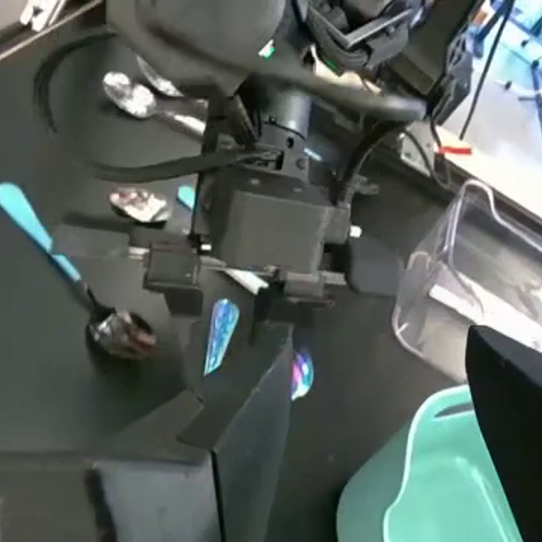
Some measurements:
**If a gripper meant to grasp the leftmost of the teal-handled spoon @ (122,336) or the teal handle @ (11,200) in the image slipped onto the other one, which did it end up grasping?
[A] the teal handle
[B] the teal-handled spoon**
[B]

**Is a left pan the correct fix for the teal-handled spoon @ (122,336) being off-centre?
[A] yes
[B] no**
[A]

**When handing tools across in bottom-to-top image order, which of the teal handle @ (11,200) or the teal-handled spoon @ (122,336) passes over last?
[A] the teal handle
[B] the teal-handled spoon**
[A]

**A scan reads the image's pixels row by row starting from the bottom. Which does it reach first, the teal handle @ (11,200) or the teal-handled spoon @ (122,336)?
[A] the teal handle
[B] the teal-handled spoon**
[B]

